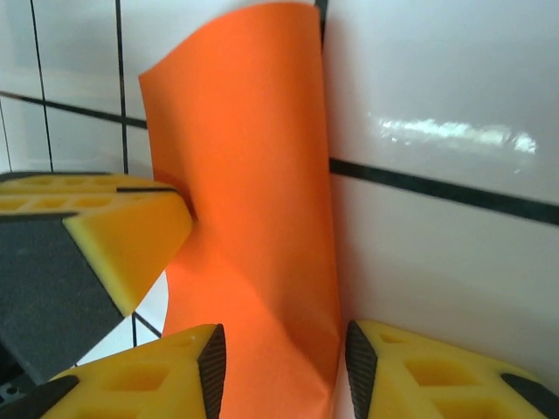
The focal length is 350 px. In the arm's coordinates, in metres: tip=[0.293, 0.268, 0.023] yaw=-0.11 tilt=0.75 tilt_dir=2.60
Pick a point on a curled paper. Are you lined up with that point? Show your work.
Curled paper: pixel (253, 218)
Where the gripper would land if lowered straight down: (298, 332)
Offset right in the image ≈ -0.013 m
Offset up in the image ≈ 0.032 m
Image right, in the arm's axes = (cos(yaw), sin(yaw)) = (cos(-0.11), sin(-0.11)) = (0.994, -0.110)
Image up, in the arm's axes = (-sin(yaw), cos(yaw)) = (0.110, 0.994)
Move = offset right × image right + offset up × image up = -0.013 × (0.994, -0.110) + 0.032 × (0.110, 0.994) = (-0.009, 0.033) m
Target = tip + move = (0.293, 0.268) + (-0.009, 0.033) = (0.284, 0.301) m
Length of the move = √((-0.009)² + 0.033²) = 0.034 m
Lined up (within 0.02 m)? 0.034 ≥ 0.02, so no
